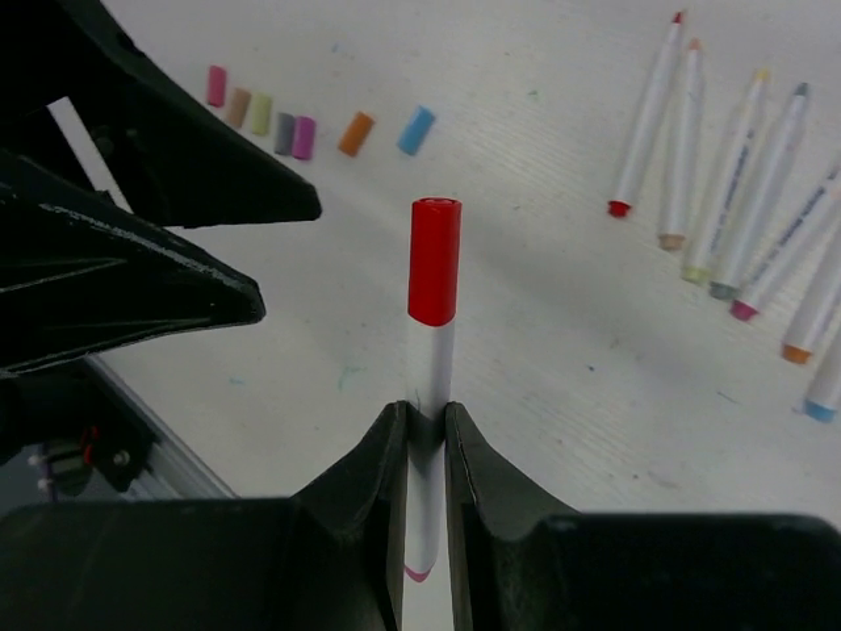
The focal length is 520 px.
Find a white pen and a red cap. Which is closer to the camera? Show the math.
White pen: pixel (745, 121), depth ≈ 26.2 cm
Red cap: pixel (436, 216), depth ≈ 12.1 cm
Depths: 12.1 < 26.2
Answer: red cap
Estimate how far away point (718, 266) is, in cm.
26.9
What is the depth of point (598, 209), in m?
0.30
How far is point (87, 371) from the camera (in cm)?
49.9
